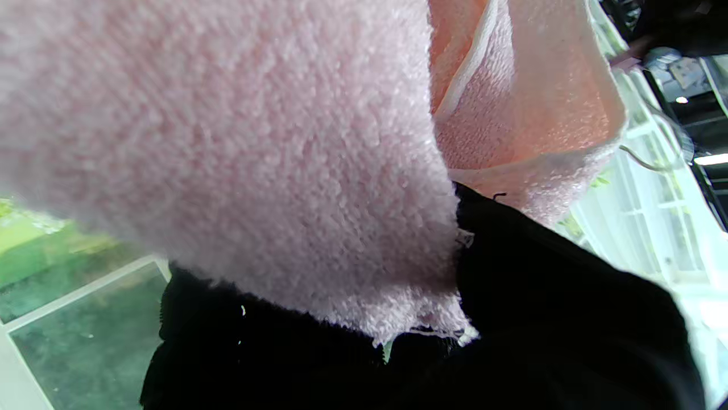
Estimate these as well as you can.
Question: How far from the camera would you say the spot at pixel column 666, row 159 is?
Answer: The distance from the camera to the spot at pixel column 666, row 159 is 30.6 in.

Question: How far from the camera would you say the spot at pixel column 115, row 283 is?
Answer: The distance from the camera to the spot at pixel column 115, row 283 is 19.7 in.

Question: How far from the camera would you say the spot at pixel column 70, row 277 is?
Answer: The distance from the camera to the spot at pixel column 70, row 277 is 19.2 in.

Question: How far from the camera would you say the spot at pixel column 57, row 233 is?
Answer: The distance from the camera to the spot at pixel column 57, row 233 is 19.3 in.

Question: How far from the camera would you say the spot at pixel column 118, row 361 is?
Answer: The distance from the camera to the spot at pixel column 118, row 361 is 19.3 in.

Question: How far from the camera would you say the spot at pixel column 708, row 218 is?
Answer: The distance from the camera to the spot at pixel column 708, row 218 is 31.3 in.

